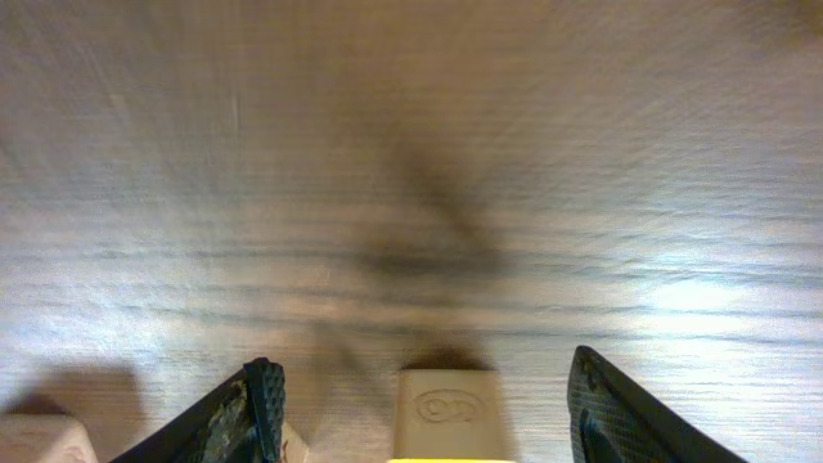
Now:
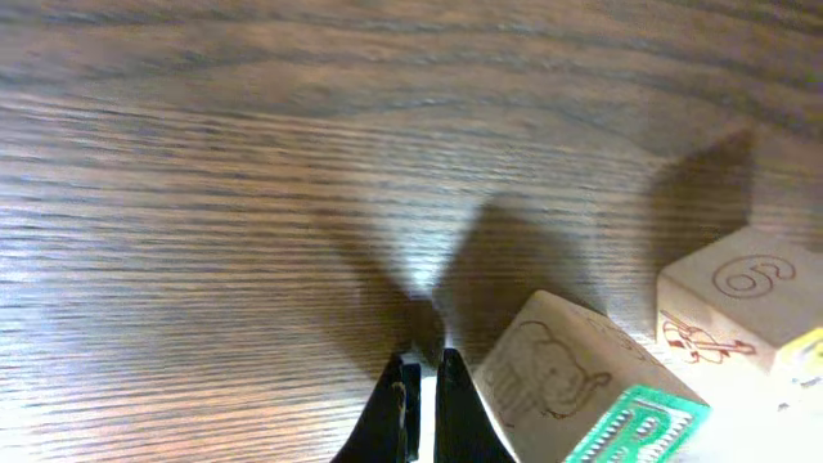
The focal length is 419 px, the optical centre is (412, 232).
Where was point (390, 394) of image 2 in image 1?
on the gripper
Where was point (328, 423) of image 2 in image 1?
out of view
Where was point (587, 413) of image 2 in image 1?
out of view
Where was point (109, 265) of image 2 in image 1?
out of view
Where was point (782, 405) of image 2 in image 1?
out of view
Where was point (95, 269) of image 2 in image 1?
out of view
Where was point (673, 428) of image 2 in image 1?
out of view
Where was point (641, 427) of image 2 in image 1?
out of view
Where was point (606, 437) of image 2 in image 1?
out of view
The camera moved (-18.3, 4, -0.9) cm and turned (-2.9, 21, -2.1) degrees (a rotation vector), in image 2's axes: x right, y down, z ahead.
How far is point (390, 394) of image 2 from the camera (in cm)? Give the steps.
Same point in image 1: it moves with the camera, so can't triangulate
Estimated depth ≈ 7.4 cm
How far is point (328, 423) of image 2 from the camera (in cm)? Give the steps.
Same point in image 1: out of view, so can't triangulate
Estimated depth ≈ 9.8 cm
